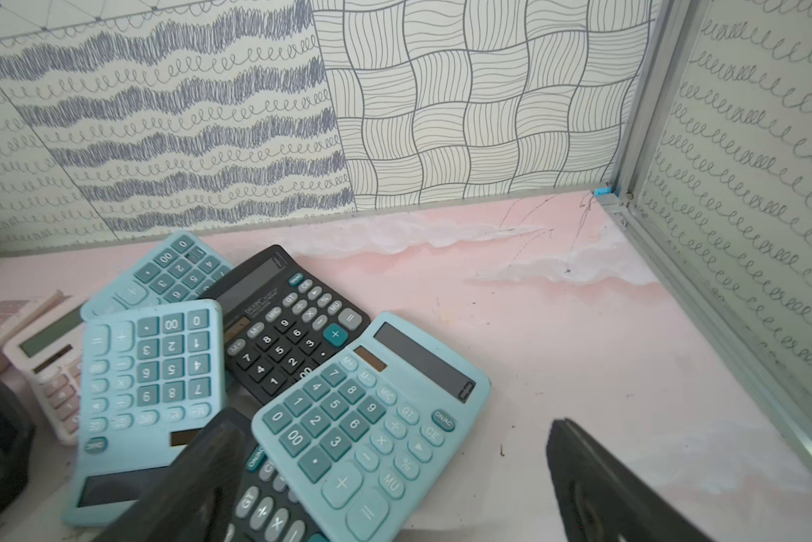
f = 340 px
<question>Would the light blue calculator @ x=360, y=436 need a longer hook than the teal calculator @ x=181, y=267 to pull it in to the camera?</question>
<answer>no</answer>
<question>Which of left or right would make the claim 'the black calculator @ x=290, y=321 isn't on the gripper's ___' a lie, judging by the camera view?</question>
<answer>left</answer>
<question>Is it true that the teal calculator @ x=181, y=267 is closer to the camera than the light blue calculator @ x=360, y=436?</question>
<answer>no</answer>
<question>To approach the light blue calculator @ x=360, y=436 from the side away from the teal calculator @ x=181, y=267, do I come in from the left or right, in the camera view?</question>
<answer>right</answer>
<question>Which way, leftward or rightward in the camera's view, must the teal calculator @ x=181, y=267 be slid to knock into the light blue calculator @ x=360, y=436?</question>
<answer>rightward</answer>
